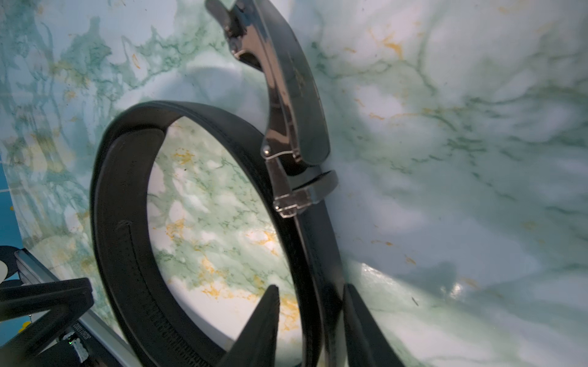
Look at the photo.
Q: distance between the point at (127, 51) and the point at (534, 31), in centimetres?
Looks like 23.8 centimetres.
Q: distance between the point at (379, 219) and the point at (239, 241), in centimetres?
Looks like 9.5 centimetres.
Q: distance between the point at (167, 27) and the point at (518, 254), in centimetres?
Looks like 22.6 centimetres.
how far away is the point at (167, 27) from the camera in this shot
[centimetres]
Close to 13.9 centimetres.
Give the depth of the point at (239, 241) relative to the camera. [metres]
0.143 metres or so.
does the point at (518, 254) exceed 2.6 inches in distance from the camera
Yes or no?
Yes.
